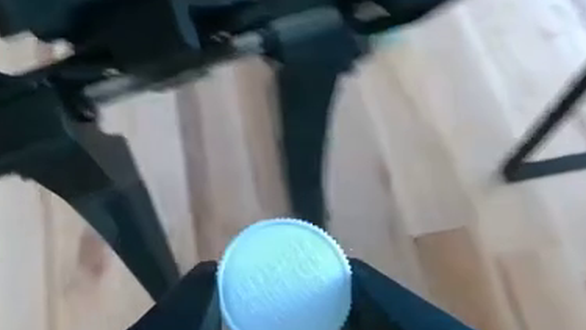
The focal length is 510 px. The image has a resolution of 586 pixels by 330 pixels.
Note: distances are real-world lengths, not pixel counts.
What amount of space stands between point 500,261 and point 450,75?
0.454 ft

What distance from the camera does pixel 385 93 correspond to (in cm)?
37.1

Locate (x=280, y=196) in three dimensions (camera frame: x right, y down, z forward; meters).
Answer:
(-0.009, 0.020, 0.328)

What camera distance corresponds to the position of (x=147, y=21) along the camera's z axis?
0.14 meters

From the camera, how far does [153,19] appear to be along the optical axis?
13.9 centimetres

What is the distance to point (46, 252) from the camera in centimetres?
30.0

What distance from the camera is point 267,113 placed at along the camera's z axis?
35.8 cm

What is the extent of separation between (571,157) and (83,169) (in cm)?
31.7

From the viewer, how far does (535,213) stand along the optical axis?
333mm

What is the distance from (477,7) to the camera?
0.41m

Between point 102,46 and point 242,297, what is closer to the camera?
point 242,297

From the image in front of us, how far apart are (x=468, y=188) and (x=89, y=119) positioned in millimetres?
255

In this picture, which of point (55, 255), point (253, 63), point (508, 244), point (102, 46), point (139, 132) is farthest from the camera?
point (253, 63)

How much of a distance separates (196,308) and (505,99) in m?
0.34

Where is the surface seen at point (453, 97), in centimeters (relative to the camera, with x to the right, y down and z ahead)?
(11.1, -4.6, 37.2)

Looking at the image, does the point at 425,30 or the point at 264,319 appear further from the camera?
the point at 425,30

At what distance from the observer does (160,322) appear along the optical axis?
0.07 metres

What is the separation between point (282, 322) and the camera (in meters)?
0.09

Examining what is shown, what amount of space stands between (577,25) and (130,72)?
375mm

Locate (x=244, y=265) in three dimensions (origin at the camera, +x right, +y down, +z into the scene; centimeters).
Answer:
(-0.9, 1.9, 9.6)

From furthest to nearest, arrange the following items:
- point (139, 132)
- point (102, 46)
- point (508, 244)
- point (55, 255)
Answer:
point (139, 132), point (508, 244), point (55, 255), point (102, 46)

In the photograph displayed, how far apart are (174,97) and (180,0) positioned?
22.8 cm

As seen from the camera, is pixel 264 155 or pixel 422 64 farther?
pixel 422 64
